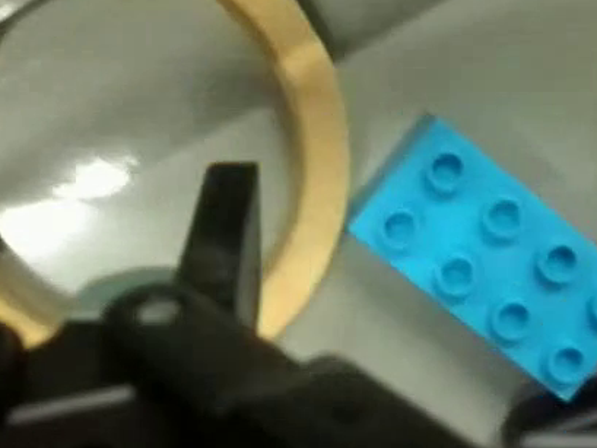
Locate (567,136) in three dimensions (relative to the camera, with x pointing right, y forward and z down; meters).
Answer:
(0.064, 0.250, -0.021)

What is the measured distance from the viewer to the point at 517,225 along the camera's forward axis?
230mm

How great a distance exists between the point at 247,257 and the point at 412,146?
10.2cm

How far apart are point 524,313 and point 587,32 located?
67 mm

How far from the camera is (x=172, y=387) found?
10.4cm

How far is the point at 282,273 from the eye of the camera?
22.5 centimetres

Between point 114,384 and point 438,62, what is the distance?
0.498ft

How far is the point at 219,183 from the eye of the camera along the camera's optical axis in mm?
149

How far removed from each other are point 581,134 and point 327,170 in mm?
65

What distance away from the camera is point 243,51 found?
9.58 inches

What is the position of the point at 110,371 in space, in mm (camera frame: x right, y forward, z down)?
(-19, 113, 15)

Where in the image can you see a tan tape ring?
(316, 121)

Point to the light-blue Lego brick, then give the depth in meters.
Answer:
(502, 254), 0.233 meters

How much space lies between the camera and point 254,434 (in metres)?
0.09

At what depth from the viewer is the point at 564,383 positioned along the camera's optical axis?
0.24m

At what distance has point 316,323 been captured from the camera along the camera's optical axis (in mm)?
257
